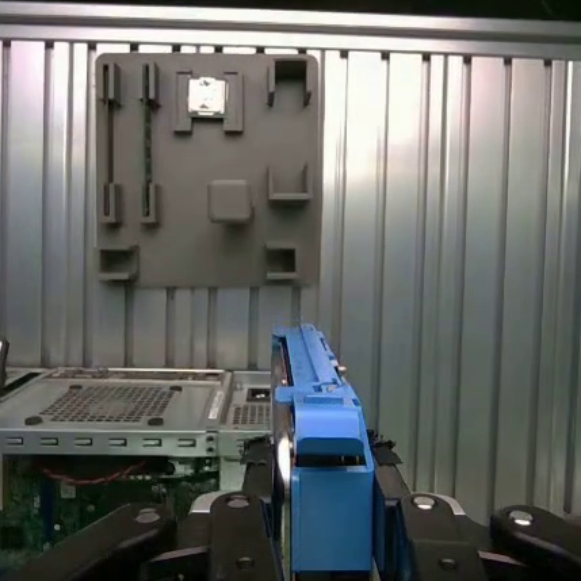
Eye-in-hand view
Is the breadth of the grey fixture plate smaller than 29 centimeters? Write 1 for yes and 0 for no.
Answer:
1
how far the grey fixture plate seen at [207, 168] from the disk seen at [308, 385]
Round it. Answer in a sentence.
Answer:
The distance from the grey fixture plate to the disk is 36 centimeters.
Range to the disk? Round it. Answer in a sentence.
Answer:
Along the camera's viewing axis, the disk is 17 centimeters out.
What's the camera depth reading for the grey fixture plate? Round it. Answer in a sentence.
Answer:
The camera is separated from the grey fixture plate by 50 centimeters.
